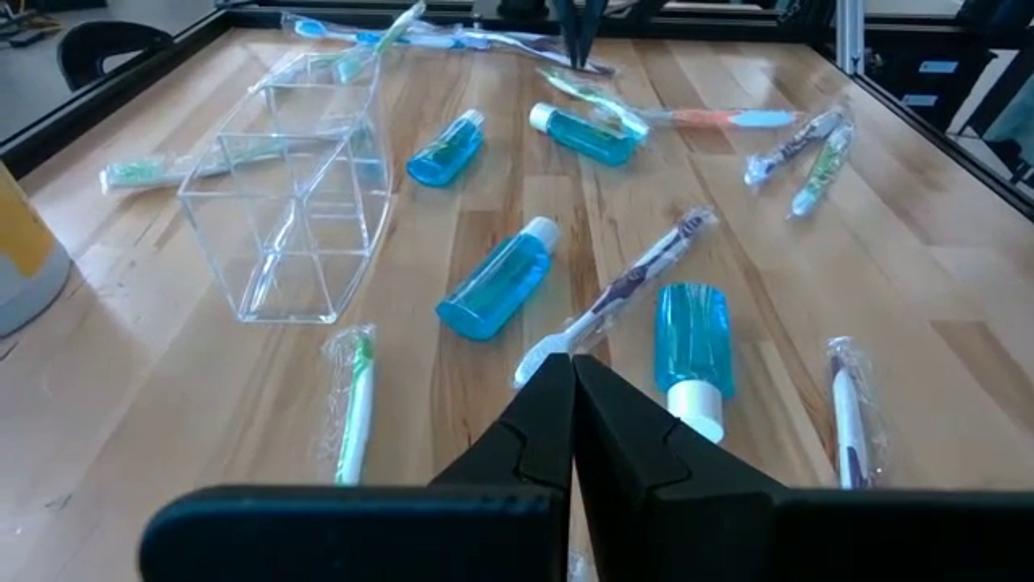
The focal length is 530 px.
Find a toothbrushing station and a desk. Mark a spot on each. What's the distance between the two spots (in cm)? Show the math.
Toothbrushing station: at (299, 201), depth ≈ 37.0 cm
Desk: at (905, 243), depth ≈ 35.4 cm
Difference across the image ≈ 42.1 cm
Depth difference = 37.0 − 35.4 = 1.6 cm
Total distance = √(difference across the image² + depth difference²) = √(42.1² + 1.6²) = 42.1 cm
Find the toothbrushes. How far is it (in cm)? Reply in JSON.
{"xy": [353, 406], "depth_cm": 24.1}
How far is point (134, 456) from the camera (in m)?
0.225
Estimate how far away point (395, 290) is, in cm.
30.7
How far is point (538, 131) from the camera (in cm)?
46.3
